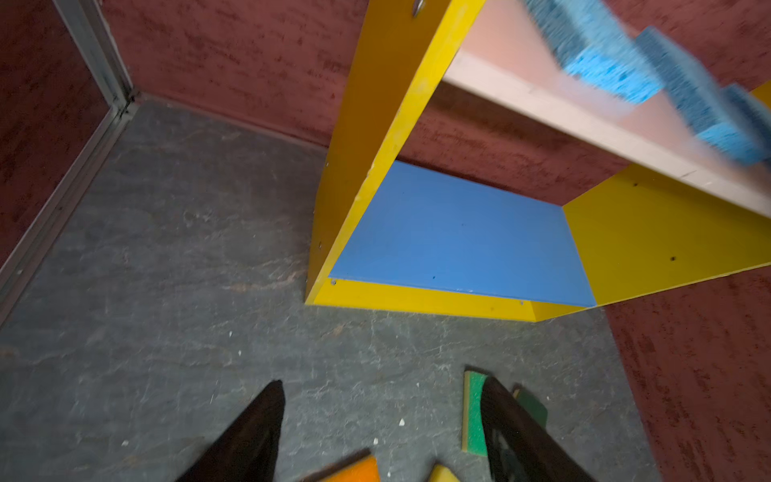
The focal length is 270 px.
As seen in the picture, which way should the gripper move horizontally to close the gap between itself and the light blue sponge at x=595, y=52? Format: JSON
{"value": "right"}
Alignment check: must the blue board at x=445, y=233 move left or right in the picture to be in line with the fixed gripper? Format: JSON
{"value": "left"}
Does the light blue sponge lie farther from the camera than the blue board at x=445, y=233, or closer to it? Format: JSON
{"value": "closer"}
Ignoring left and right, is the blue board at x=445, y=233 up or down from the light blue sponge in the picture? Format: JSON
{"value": "down"}
